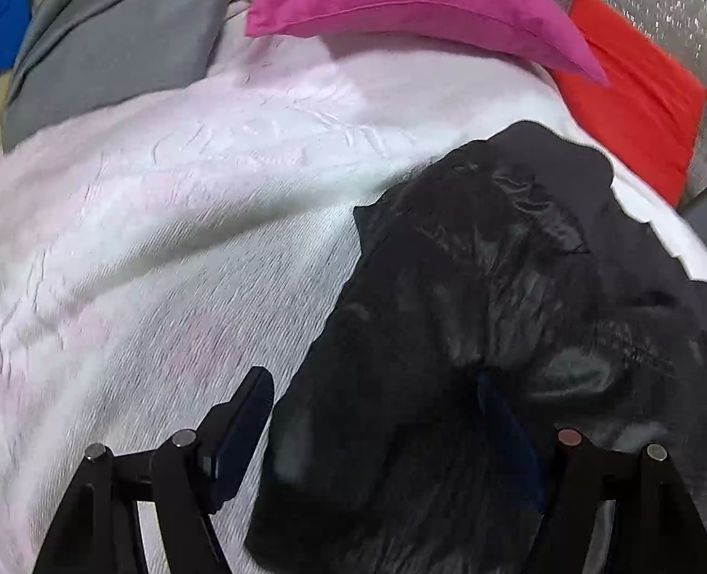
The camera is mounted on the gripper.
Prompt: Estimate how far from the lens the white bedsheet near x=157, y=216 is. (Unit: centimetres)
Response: 16.1

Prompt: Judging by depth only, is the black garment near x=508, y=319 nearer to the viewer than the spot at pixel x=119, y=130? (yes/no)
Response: yes

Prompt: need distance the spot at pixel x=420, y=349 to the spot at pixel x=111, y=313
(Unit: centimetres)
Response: 14.3

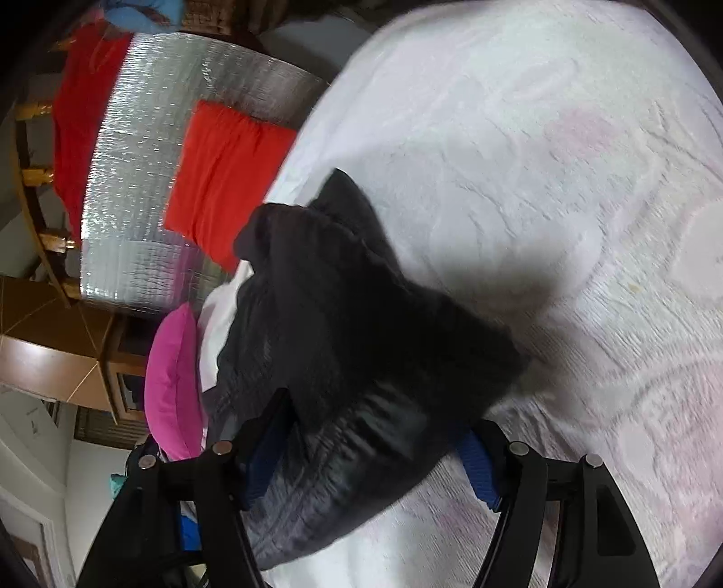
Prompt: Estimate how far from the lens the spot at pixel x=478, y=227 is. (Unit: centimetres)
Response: 11.5

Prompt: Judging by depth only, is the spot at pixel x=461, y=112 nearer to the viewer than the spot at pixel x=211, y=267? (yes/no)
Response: yes

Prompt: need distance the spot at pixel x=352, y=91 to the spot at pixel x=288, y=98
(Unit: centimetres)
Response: 45.9

